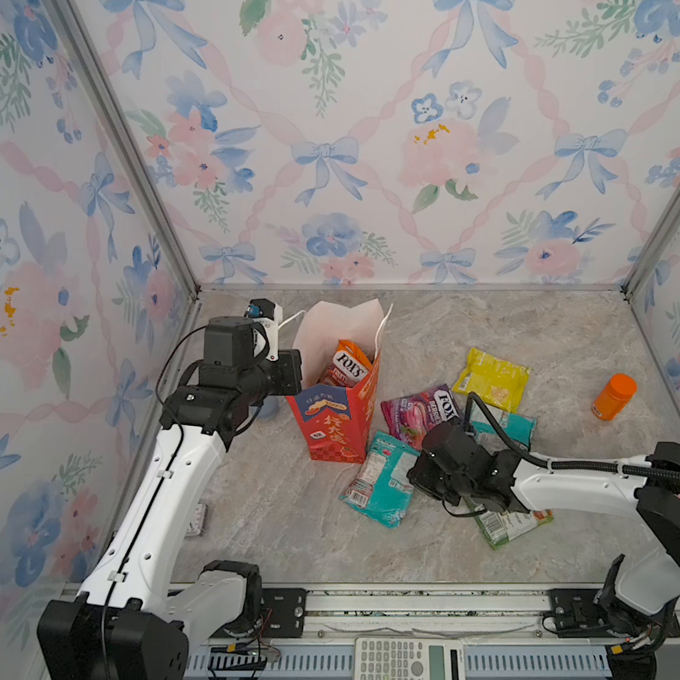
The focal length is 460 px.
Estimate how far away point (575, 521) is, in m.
0.856
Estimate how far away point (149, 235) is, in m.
1.073
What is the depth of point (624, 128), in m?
0.941
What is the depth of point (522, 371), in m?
1.040
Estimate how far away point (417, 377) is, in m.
1.057
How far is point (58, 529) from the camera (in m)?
0.764
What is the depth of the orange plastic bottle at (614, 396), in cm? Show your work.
Edges: (599, 417), (629, 374)
Physical size: about 10.9 cm
Size in pixels = sqrt((629 - 599)^2 + (417 - 374)^2) = 52 px
Distance = focal length * physical size / size in pixels = 460 * 10.9 / 52 = 96.4 cm
